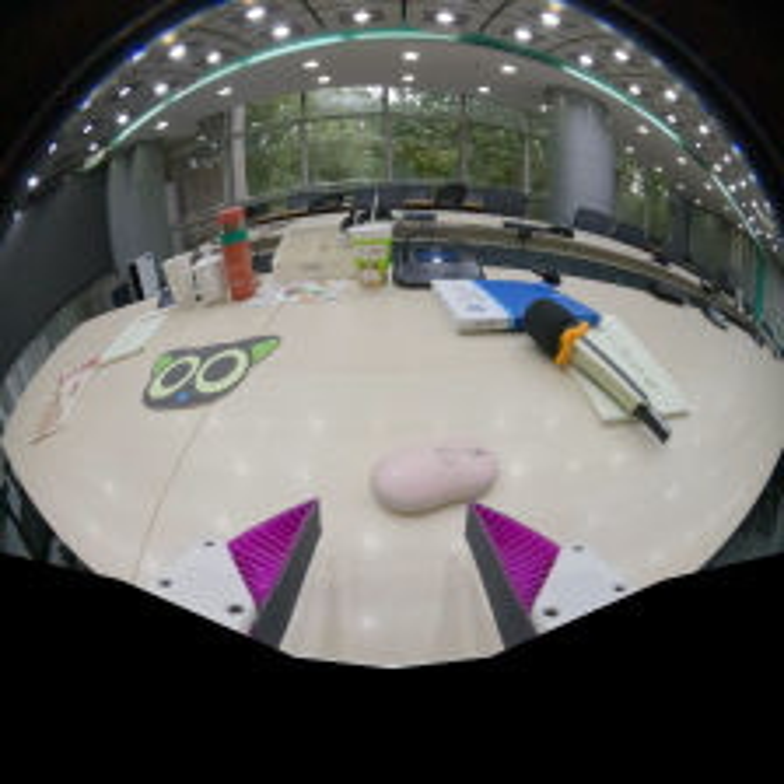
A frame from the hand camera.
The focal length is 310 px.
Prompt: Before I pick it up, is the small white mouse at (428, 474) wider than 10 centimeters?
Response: no

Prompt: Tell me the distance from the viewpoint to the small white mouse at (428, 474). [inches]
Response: 8.8 inches from the camera.

